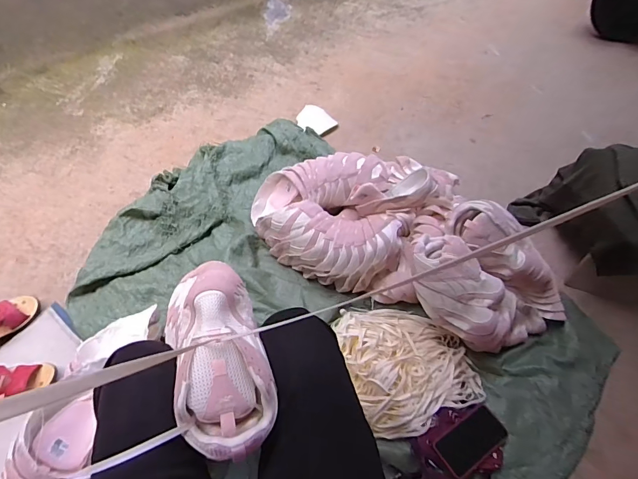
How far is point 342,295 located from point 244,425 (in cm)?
60.8

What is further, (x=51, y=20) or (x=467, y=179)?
(x=51, y=20)

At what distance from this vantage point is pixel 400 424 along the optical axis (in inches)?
33.20

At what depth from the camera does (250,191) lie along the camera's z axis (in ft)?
4.14

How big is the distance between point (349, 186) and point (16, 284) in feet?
3.04

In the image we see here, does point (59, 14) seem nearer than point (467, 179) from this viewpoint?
No

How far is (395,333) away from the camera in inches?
37.79

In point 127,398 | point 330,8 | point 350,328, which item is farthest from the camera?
point 330,8

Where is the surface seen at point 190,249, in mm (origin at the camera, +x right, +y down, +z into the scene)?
(-369, 29, 1099)

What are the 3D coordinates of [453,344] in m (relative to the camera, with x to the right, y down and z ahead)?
(0.346, 0.272, 1.020)

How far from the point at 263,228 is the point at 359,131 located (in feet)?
2.16

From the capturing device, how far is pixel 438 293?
0.87 m

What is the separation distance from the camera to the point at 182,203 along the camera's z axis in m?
1.19

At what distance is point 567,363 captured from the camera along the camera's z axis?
3.340 ft

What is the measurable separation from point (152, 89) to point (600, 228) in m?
1.62

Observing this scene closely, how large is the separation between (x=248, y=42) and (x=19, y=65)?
3.184ft

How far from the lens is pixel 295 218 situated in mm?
1014

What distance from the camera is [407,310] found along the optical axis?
1060mm

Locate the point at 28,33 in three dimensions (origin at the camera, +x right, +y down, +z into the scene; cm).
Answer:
(-131.3, -93.2, 170.6)

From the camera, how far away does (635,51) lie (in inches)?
76.04

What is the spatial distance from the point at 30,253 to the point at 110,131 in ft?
1.81

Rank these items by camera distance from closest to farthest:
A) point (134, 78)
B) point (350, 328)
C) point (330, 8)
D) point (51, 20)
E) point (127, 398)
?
point (127, 398) < point (350, 328) < point (134, 78) < point (51, 20) < point (330, 8)

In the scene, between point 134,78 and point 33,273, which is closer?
point 33,273
